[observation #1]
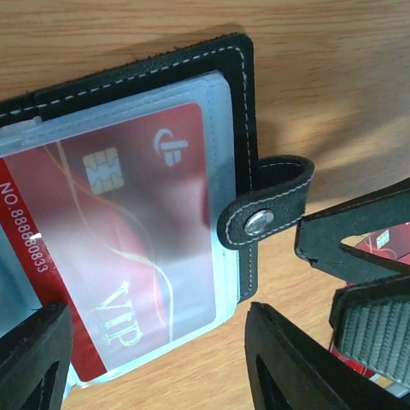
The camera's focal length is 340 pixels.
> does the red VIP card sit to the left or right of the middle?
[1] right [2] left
[2]
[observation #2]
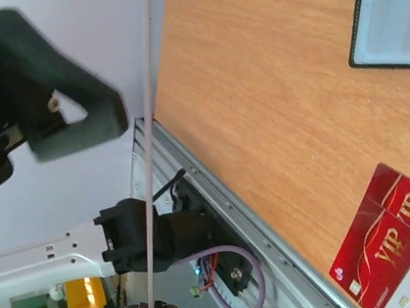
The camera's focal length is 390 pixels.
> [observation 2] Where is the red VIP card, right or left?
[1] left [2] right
[2]
